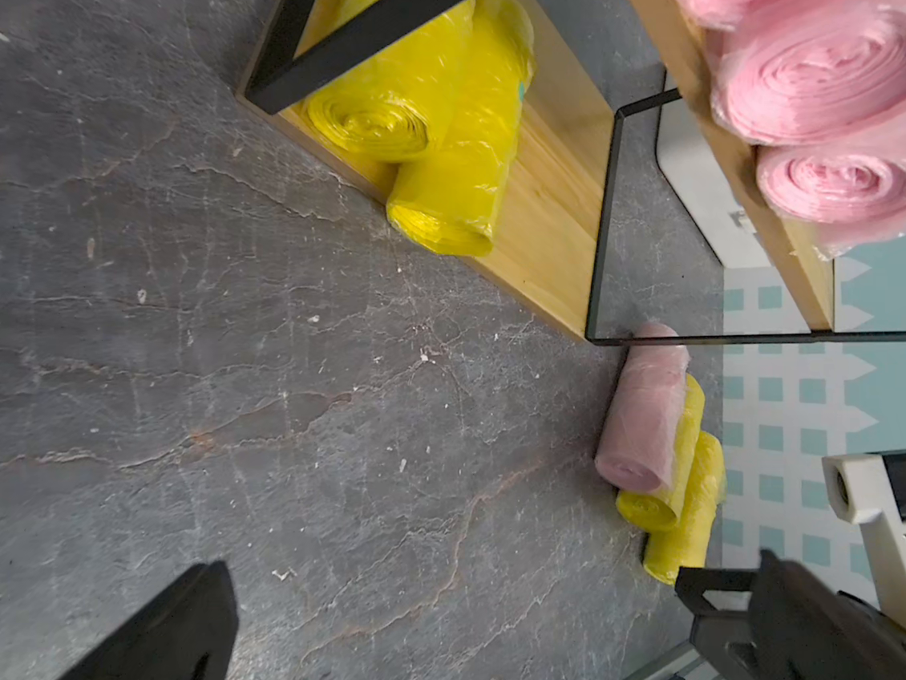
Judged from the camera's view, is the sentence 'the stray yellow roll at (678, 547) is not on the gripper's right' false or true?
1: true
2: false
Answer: 2
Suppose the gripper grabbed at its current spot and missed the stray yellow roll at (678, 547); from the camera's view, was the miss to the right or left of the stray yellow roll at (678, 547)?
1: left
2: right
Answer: 1
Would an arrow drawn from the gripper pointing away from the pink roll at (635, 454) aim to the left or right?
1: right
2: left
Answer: 2
